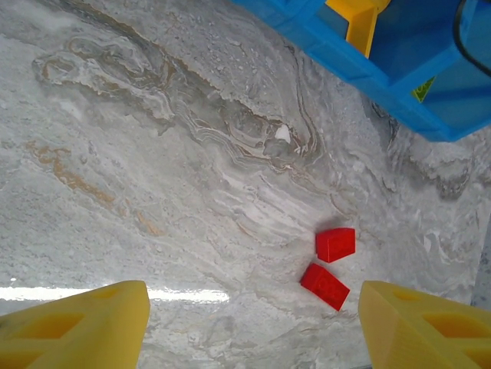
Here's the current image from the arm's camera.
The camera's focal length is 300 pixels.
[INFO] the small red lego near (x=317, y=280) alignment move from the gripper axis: 7.7 centimetres to the right, 18.1 centimetres down
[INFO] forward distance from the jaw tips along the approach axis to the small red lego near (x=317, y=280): 20.2 centimetres
